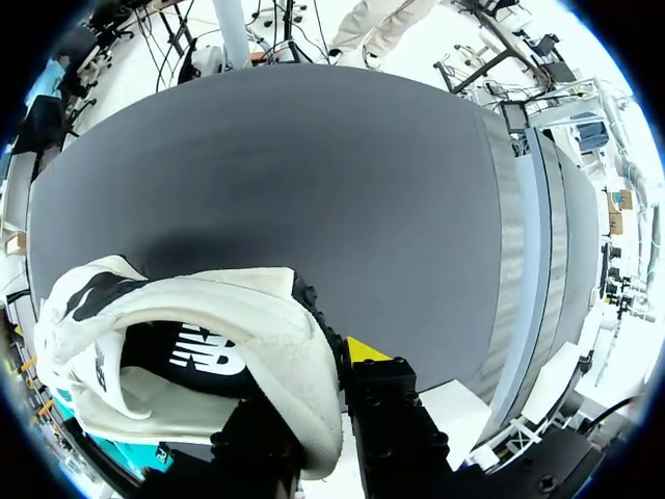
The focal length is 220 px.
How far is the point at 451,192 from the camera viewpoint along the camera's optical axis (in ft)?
1.18

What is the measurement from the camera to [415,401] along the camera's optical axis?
2.52 inches

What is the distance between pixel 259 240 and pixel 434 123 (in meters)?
0.40

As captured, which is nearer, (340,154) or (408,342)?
(340,154)

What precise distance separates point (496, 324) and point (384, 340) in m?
0.32

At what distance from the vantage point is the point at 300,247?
1.053 ft

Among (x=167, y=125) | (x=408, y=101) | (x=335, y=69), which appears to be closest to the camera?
(x=167, y=125)

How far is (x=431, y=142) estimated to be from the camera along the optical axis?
0.35m

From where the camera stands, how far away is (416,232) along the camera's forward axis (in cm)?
35.1

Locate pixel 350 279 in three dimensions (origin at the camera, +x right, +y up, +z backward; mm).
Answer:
(31, -37, -337)

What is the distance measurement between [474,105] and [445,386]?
679 mm

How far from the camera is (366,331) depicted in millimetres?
349

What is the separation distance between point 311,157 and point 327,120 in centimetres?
7.6

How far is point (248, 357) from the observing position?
2.42 inches

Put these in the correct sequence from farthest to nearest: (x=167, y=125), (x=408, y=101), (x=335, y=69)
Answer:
1. (x=408, y=101)
2. (x=335, y=69)
3. (x=167, y=125)

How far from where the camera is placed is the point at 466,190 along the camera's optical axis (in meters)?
0.37

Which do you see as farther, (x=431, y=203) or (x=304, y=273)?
(x=431, y=203)

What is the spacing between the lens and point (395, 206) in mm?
342

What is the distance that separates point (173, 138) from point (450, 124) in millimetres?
538

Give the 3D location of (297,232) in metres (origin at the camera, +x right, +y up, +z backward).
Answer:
(-0.048, 0.033, -0.318)

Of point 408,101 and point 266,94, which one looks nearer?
point 266,94

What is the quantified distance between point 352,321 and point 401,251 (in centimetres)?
14.0

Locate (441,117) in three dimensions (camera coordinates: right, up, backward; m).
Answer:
(0.229, 0.284, -0.348)
